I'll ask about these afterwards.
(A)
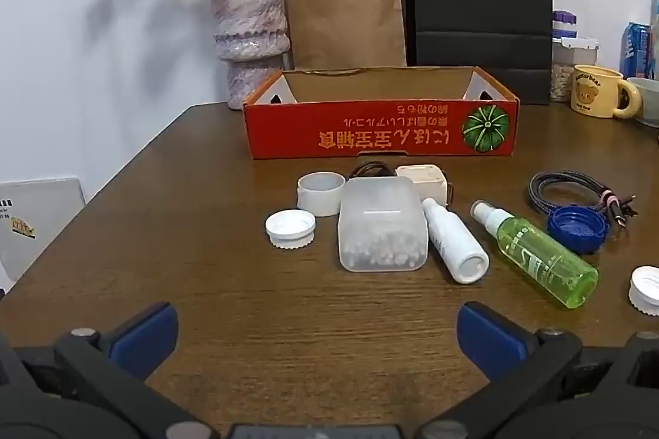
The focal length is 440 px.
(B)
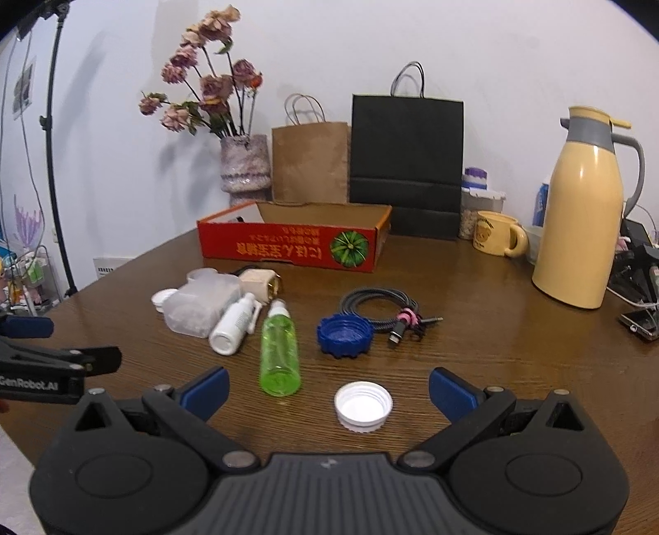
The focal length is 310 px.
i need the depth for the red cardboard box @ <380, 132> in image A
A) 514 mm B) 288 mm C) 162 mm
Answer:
A
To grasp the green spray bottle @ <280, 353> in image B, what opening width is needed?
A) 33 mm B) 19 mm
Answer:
A
